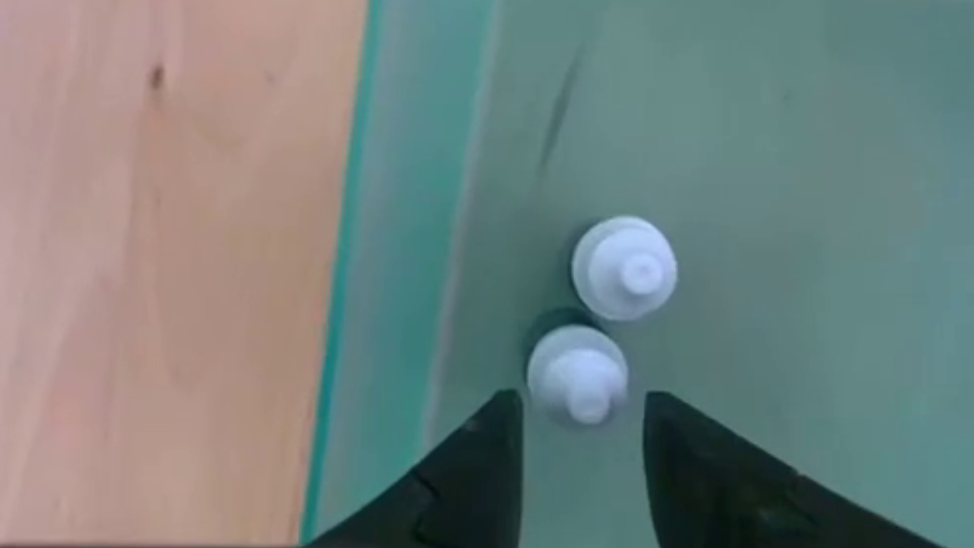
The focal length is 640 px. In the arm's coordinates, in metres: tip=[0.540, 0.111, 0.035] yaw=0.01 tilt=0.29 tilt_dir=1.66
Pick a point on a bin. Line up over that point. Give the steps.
Bin: pixel (912, 274)
Where the gripper would land: (570, 419)
Error right in the picture ~ 0.076 m
Error up in the picture ~ 0.029 m
Picture right, in the arm's axes = (cos(yaw), sin(yaw)) = (cos(0.01), sin(0.01)) = (1.000, 0.010)
Picture up, in the arm's axes = (-sin(yaw), cos(yaw)) = (-0.010, 1.000)
Move = error right * picture right + error up * picture up = 0.076 * (1.000, 0.010) + 0.029 * (-0.010, 1.000) = (0.076, 0.030) m
New position = tip + move = (0.540, 0.111) + (0.076, 0.030) = (0.616, 0.141) m
Length of the move = sqrt(0.076**2 + 0.030**2) = 0.082 m
Lined up before moving (within 0.02 m)? 0.082 >= 0.02, so no
